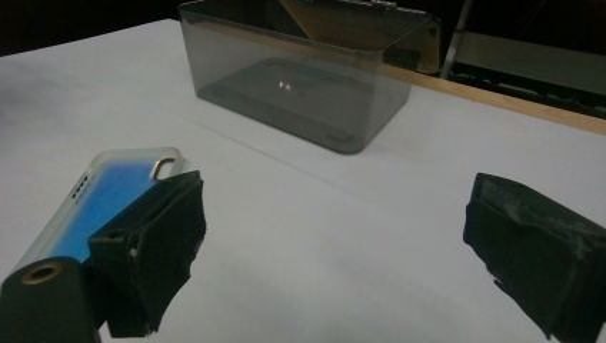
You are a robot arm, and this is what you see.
<question>depth from camera for the spot at pixel <456, 29></question>
<answer>1.511 metres</answer>
<question>depth from camera for the spot at pixel <319, 187></question>
<answer>0.261 metres</answer>
<question>depth from camera for the spot at pixel <299, 215></question>
<answer>0.237 metres</answer>
